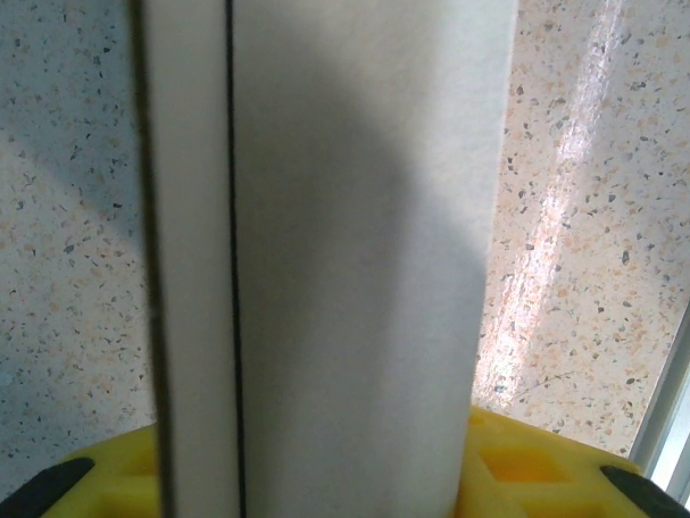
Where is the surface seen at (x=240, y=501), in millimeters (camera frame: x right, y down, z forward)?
(-15, 34, 62)

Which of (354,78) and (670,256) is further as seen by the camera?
(670,256)

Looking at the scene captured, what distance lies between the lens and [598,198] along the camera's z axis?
0.17 metres

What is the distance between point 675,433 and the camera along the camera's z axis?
189 mm

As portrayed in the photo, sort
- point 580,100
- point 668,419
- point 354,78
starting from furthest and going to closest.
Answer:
point 668,419 → point 580,100 → point 354,78

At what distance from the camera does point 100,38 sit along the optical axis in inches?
6.51

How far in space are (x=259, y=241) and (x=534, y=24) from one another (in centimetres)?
15.5

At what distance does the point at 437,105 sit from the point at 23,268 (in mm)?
204

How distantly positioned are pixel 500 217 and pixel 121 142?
15.3 cm

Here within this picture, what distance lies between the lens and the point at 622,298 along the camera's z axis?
178 millimetres

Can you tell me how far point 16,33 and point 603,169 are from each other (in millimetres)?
231

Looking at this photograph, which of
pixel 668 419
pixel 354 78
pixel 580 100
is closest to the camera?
pixel 354 78

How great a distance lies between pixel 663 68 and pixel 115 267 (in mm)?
226

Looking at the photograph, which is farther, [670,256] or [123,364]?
[123,364]

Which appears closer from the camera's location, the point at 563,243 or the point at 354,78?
the point at 354,78

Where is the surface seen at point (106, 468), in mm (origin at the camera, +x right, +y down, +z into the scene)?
(-34, 30, 61)

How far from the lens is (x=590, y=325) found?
0.596 ft

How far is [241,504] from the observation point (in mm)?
62

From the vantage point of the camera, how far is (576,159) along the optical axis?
16.8cm

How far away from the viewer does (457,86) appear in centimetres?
4.9

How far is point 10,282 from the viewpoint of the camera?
189 mm

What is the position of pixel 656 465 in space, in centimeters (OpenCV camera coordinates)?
(13.5, 9.0, 19.3)
